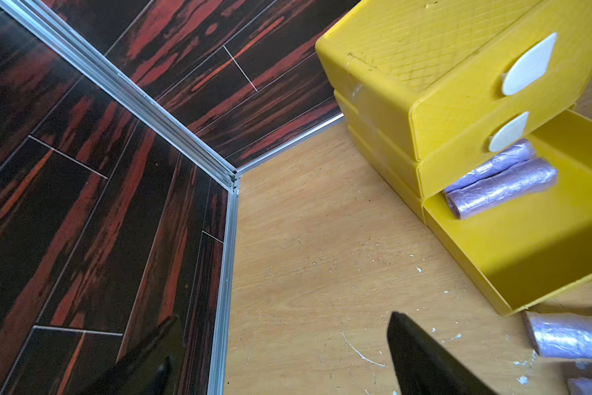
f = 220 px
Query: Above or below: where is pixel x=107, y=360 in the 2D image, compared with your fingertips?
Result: Pixel x=107, y=360 appears below the fingertips in the 2D image.
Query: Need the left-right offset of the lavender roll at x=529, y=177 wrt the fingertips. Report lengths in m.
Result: With respect to the gripper tips, the lateral displacement of the lavender roll at x=529, y=177 is 0.293 m to the right.
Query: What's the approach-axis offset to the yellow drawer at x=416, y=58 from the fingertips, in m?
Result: Counting only the direction the gripper points, the yellow drawer at x=416, y=58 is ahead of the jaw tips by 0.170 m.
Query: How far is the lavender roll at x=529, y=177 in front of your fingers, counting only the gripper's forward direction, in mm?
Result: Projected onto the approach axis, the distance from the fingertips to the lavender roll at x=529, y=177 comes to 183 mm.
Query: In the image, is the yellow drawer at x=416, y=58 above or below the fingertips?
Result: In the image, the yellow drawer at x=416, y=58 is above the fingertips.
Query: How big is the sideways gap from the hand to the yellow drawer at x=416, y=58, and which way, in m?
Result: The left/right gap between the gripper fingers and the yellow drawer at x=416, y=58 measures 0.121 m to the right.
